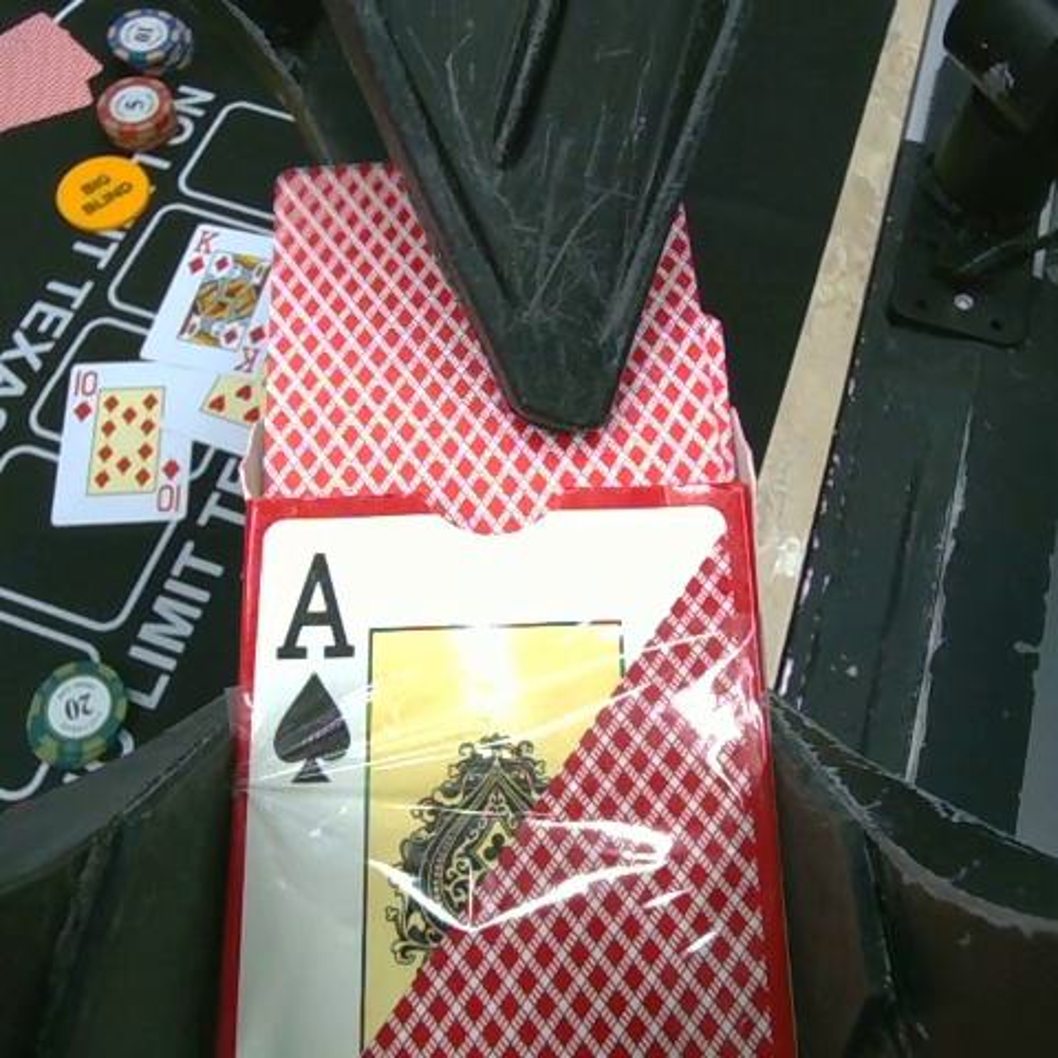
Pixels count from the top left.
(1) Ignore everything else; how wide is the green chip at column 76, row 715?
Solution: about 4.0 cm
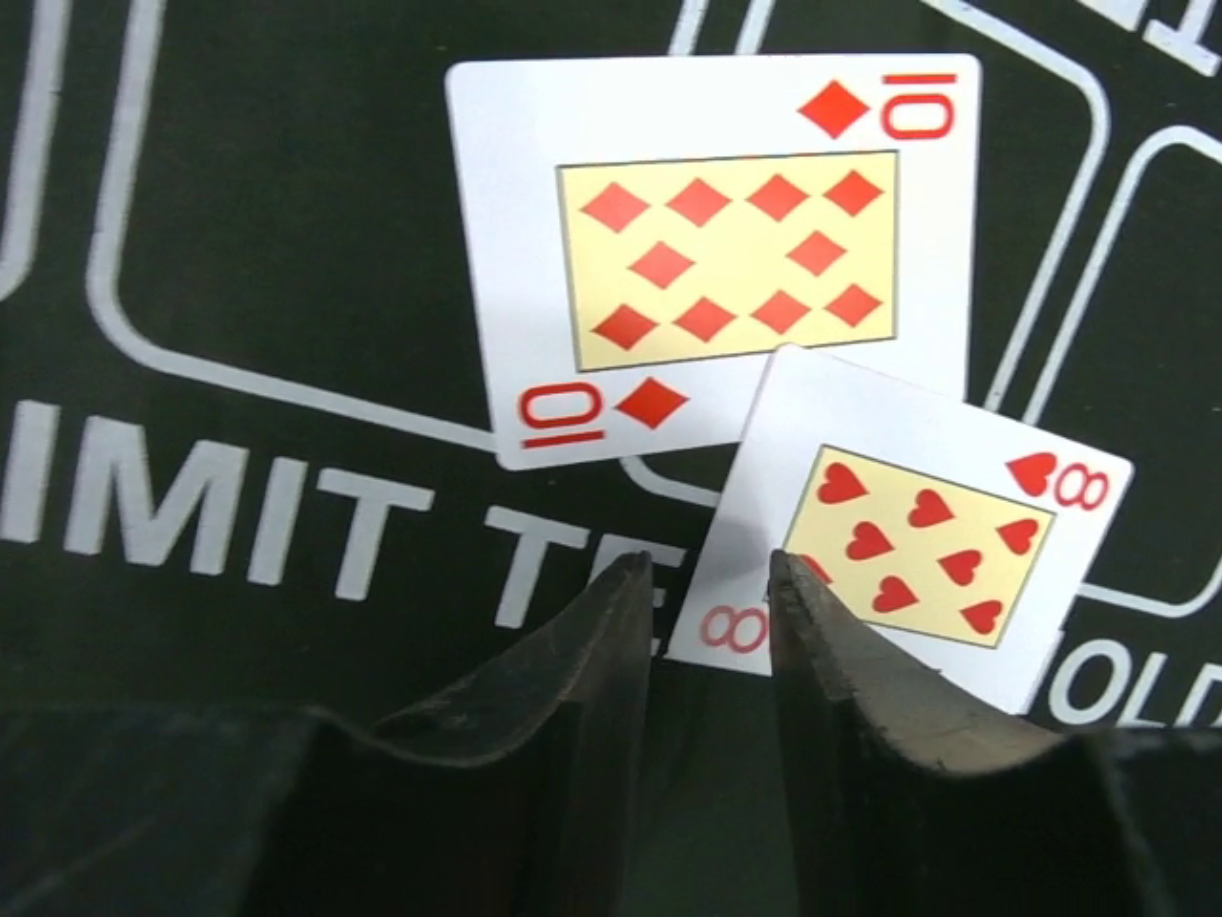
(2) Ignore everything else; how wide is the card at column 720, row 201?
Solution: about 6.2 cm
